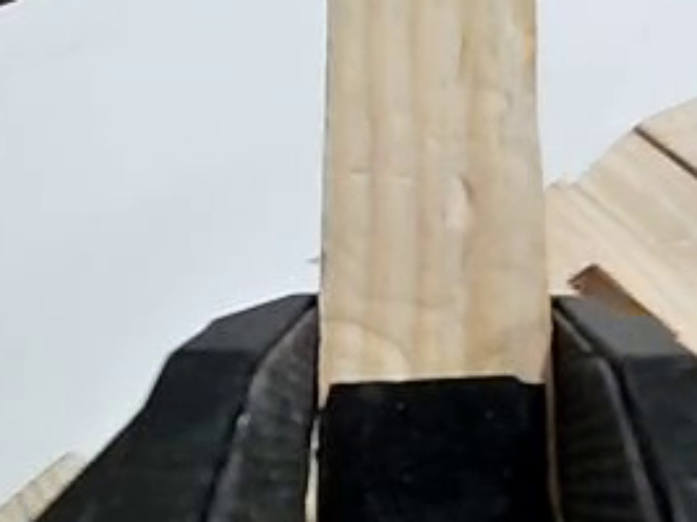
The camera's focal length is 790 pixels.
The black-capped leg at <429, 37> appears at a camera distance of one hundred seven millimetres.
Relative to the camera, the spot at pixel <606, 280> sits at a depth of two hundred forty-six millimetres.
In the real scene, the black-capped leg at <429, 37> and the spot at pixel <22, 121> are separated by two hundred seventy-six millimetres, point to point.
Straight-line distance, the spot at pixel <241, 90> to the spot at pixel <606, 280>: one hundred seventy-nine millimetres.
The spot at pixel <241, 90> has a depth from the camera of three hundred forty-five millimetres.
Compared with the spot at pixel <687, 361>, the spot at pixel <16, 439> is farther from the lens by one hundred eighty-six millimetres.
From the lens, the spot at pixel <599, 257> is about two hundred fifty-one millimetres away.
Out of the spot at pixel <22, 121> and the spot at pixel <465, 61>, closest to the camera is the spot at pixel <465, 61>.
